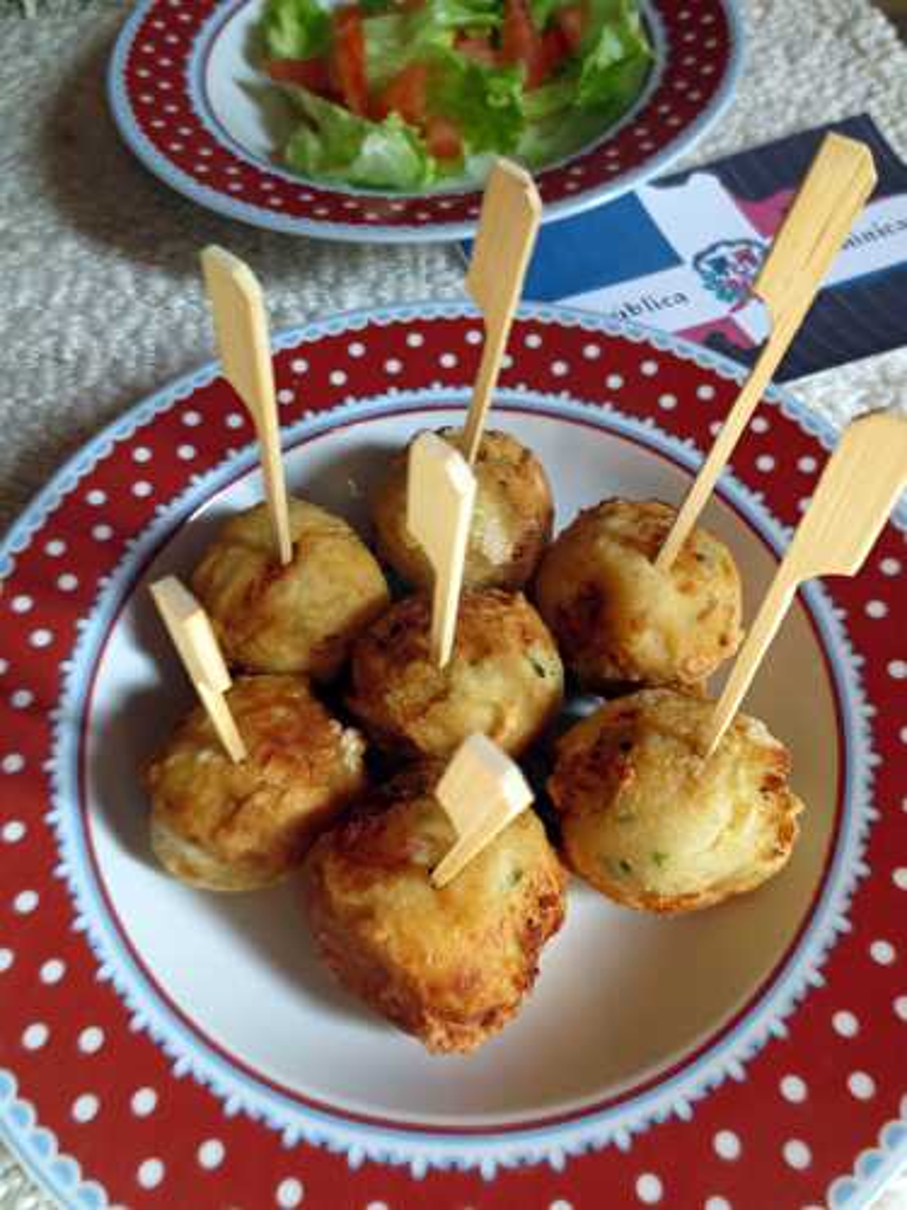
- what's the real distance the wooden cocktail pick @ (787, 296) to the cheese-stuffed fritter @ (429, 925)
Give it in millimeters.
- Estimated: 115 mm.
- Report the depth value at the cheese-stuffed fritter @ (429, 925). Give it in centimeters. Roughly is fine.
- Roughly 30 cm.
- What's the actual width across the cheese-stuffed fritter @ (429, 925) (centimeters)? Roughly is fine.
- Close to 4 cm.
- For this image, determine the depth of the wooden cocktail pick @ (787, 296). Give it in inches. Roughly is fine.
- Looks like 12 in.
